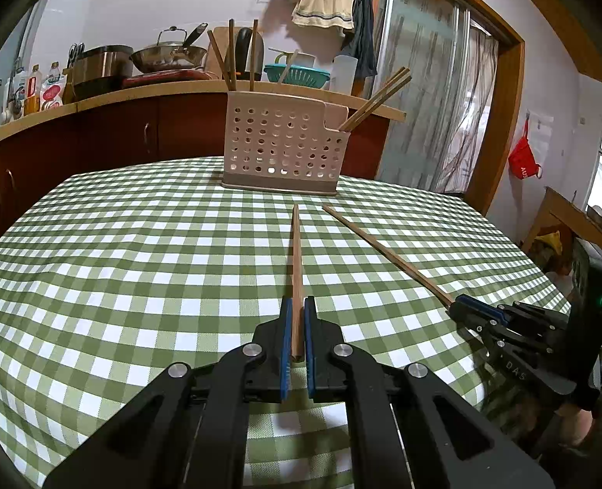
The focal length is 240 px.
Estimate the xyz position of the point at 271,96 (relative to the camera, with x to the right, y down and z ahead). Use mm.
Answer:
(-39, -196, 271)

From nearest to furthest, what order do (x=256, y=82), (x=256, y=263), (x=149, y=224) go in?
(x=256, y=263), (x=149, y=224), (x=256, y=82)

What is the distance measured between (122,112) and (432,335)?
2.941 ft

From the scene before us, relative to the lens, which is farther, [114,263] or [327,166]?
[327,166]

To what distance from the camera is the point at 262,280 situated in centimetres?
19.2

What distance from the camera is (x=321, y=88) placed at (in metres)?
0.88

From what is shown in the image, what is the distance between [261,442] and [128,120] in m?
0.84

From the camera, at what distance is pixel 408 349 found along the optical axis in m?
0.15

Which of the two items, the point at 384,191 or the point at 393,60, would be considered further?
the point at 393,60

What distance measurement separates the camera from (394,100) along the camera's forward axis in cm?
135.9

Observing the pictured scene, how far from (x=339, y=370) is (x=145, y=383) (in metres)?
0.11

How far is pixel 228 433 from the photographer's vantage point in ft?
0.14

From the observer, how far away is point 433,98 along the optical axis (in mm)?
1339

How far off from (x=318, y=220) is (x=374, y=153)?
0.56 metres

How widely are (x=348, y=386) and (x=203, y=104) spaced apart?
734 millimetres

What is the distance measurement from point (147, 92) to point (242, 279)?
27.28 inches

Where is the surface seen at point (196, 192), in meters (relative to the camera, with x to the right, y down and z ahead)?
(-0.150, -0.075, 0.316)

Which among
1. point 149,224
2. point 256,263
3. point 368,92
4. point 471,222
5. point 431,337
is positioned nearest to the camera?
point 431,337

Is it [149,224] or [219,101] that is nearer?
[149,224]

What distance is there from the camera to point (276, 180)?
346 millimetres

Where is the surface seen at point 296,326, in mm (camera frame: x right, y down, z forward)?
(-2, 43, 119)

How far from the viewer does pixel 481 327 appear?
5.83 inches

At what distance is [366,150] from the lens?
0.72 metres
